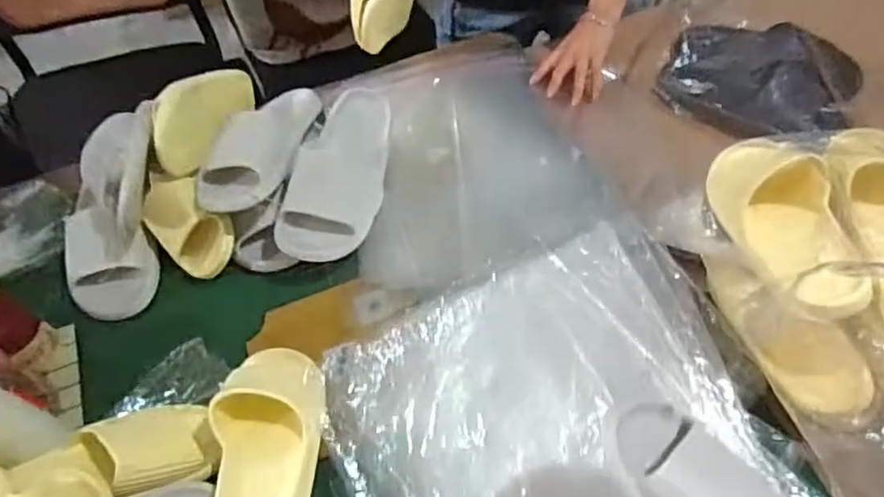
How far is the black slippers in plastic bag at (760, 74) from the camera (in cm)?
90.4
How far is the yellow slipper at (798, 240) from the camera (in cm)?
62.9
